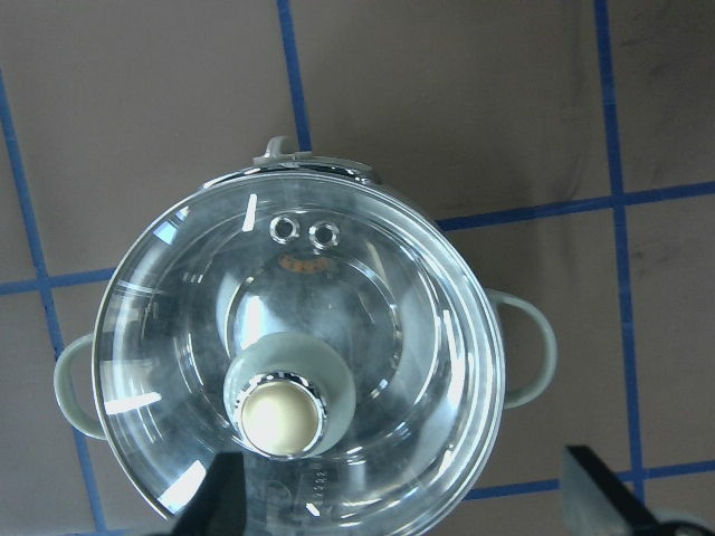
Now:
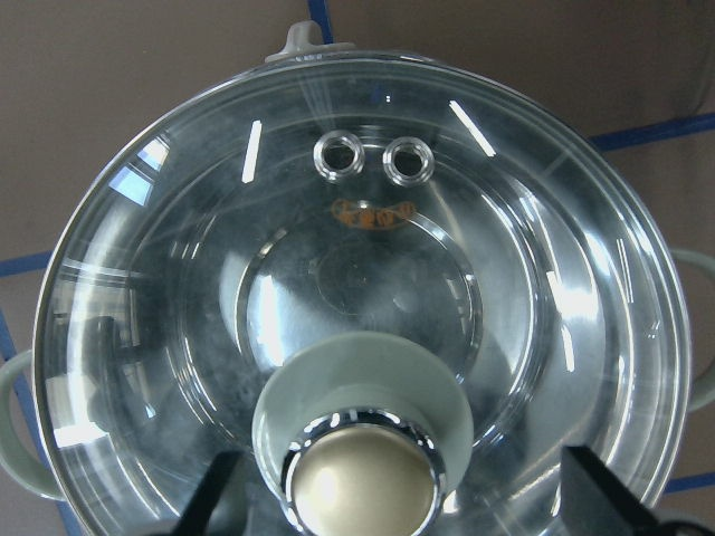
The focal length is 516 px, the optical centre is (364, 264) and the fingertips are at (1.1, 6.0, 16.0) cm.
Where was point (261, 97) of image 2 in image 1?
[243, 190]
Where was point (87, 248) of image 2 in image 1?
[133, 273]
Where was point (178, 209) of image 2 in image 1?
[190, 252]
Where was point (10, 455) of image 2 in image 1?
[69, 407]
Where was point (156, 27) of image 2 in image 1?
[185, 118]
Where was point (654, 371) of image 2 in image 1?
[488, 369]
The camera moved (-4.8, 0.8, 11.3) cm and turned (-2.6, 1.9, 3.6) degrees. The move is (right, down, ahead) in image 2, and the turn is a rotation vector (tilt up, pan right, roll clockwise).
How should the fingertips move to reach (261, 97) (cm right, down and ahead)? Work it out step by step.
Match in image 1: (243, 190)
Lens distortion: small
Without the rotation = (243, 190) rotated by (2.6, -1.9, -3.6) degrees = (219, 174)
Parallax in y = 174 − 97 = 77 px
Pixels from centre = 174 − 264 = -90 px
Depth = (focal length × move down − pixels from centre × move ahead) ÷ parallax = (516 × 0.8 − (-90) × 11.3) ÷ 77 = (412.8 − (-1017)) ÷ 77 = 1429.8 ÷ 77 = 18.6 cm
Right of the camera = (x − centre x) × depth ÷ focal length = (261 − 364) × 18.6 ÷ 516 = -3.7 cm
Down from the camera = (y − centre y) × depth ÷ focal length = (97 − 264) × 18.6 ÷ 516 = -6.0 cm
Offset = (right, down, depth) − fingertips = (-3.7, -6.0, 18.6) − (1.1, 6.0, 16.0) = (-4.8, -12.0, 2.6) cm
If I closed now, would that point be between the fingertips? no
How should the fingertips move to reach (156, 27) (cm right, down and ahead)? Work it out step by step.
Match in image 1: (185, 118)
Lens distortion: small
Without the rotation = (185, 118) rotated by (2.6, -1.9, -3.6) degrees = (153, 103)
Parallax in y = 103 − 27 = 76 px
Pixels from centre = 103 − 264 = -161 px
Depth = (focal length × move down − pixels from centre × move ahead) ÷ parallax = (516 × 0.8 − (-161) × 11.3) ÷ 76 = (412.8 − (-1819.3)) ÷ 76 = 2232.1 ÷ 76 = 29.4 cm
Right of the camera = (x − centre x) × depth ÷ focal length = (156 − 364) × 29.4 ÷ 516 = -11.9 cm
Down from the camera = (y − centre y) × depth ÷ focal length = (27 − 264) × 29.4 ÷ 516 = -13.5 cm
Offset = (right, down, depth) − fingertips = (-11.9, -13.5, 29.4) − (1.1, 6.0, 16.0) = (-13.0, -19.5, 13.4) cm
If I closed now, would that point be between the fingertips? no
